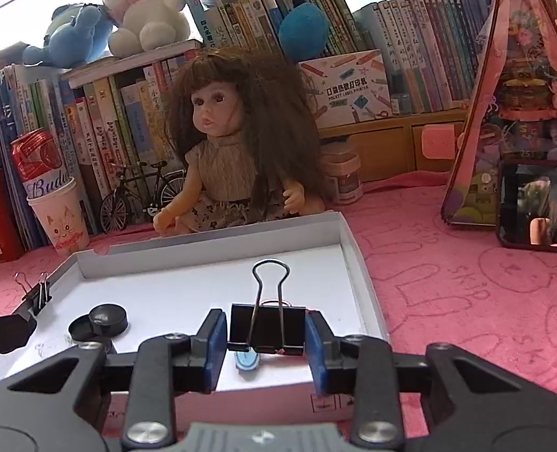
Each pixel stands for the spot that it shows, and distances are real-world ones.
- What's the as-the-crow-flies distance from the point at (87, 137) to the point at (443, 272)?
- 20.6 inches
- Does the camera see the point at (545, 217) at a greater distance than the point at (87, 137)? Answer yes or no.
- no
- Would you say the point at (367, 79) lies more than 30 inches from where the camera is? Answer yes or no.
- no
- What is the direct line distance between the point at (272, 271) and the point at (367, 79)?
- 12.3 inches
